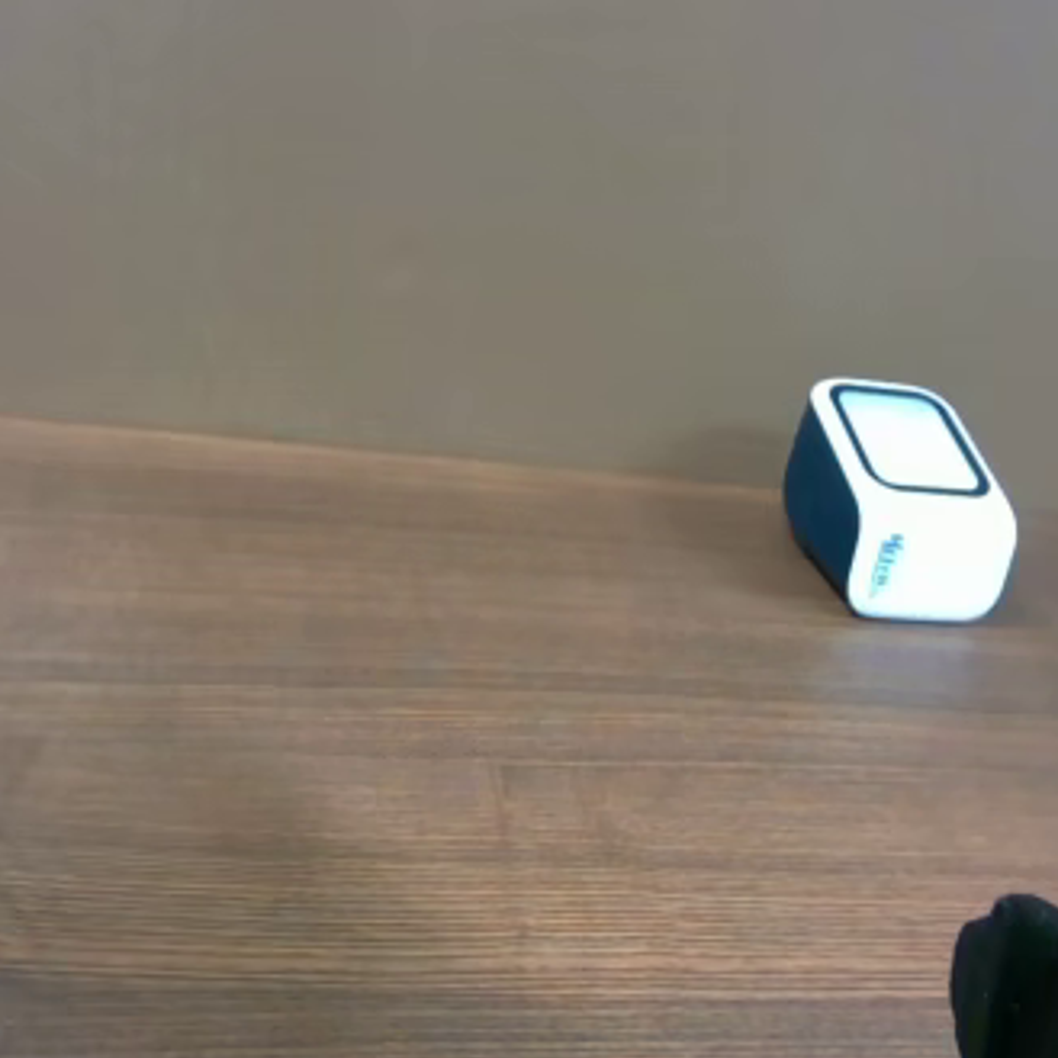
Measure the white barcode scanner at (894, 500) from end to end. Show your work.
Real size ≈ 11.1 cm
Opposite edges: (785, 495), (1006, 506)
Apparent size = √((1006 - 785)² + (506 - 495)²) = 221 px
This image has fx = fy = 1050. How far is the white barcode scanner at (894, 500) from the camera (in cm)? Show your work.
Distance from the camera = focal length × real size / apparent size = 1050 × 11.1 / 221 = 52.7 cm
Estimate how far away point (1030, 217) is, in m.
0.589
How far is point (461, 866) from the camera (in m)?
0.344
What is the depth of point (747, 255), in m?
0.588
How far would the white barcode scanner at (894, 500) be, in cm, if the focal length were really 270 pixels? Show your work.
Distance from the camera = focal length × real size / apparent size = 270 × 11.1 / 221 = 13.6 cm
